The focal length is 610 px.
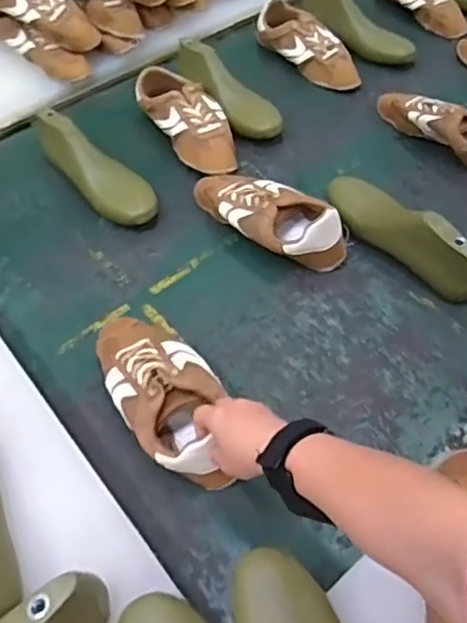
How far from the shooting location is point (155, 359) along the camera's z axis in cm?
68.8

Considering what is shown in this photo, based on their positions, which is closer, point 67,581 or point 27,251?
point 67,581

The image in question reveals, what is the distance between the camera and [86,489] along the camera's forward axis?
63.0cm

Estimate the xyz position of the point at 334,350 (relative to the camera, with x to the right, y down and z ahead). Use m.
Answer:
(0.126, 0.047, 0.748)

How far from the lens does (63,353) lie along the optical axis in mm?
771

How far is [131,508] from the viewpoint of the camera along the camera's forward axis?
2.142ft

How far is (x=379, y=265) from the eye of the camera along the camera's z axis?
0.798 metres

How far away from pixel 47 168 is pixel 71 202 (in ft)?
0.321

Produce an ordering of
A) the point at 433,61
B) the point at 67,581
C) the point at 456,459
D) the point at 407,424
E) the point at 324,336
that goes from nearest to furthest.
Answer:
the point at 67,581 → the point at 456,459 → the point at 407,424 → the point at 324,336 → the point at 433,61

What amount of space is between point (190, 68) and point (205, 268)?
1.293 ft

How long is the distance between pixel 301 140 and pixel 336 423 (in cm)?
48.9

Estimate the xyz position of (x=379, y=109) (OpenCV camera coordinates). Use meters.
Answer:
(0.244, -0.338, 0.973)

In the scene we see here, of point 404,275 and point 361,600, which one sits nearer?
point 361,600

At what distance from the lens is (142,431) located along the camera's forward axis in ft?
2.116

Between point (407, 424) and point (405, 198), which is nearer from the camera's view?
point (407, 424)

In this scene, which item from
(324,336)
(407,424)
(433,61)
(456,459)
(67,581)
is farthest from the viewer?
(433,61)

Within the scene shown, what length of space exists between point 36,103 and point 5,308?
391 millimetres

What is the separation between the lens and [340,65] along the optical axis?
1.019 metres

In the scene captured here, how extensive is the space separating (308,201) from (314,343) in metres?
0.194

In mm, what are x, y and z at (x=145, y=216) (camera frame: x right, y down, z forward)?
(-124, -138, 875)

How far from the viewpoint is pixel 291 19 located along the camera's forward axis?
1056 mm

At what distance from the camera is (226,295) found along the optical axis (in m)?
0.806

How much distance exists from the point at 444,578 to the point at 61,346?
1.839 feet
